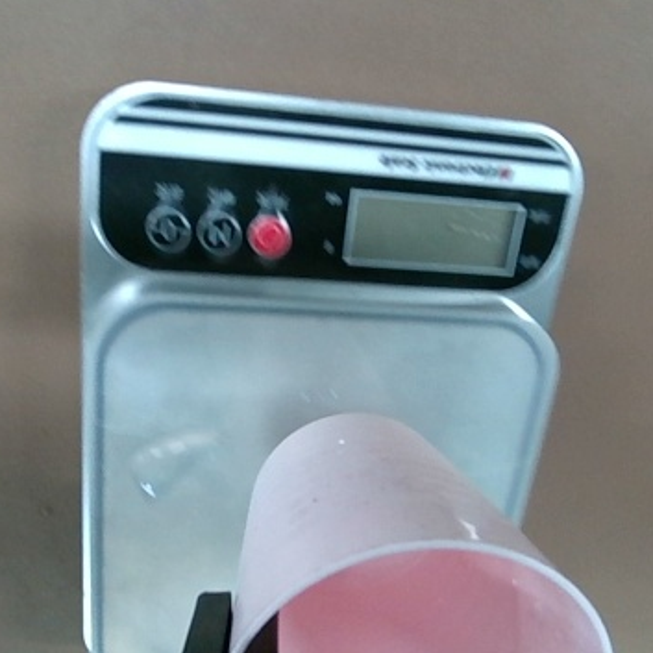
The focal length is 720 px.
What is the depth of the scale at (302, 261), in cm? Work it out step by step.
Physical span: about 14.9 cm
Edges: (84, 382), (555, 382)
Span in pixels = 555 - 84 = 471 px
Distance from the camera = focal length * physical span / span in pixels = 720 * 14.9 / 471 = 22.8 cm
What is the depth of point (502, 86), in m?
0.22
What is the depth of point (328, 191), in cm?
20.4
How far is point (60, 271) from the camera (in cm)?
22.4
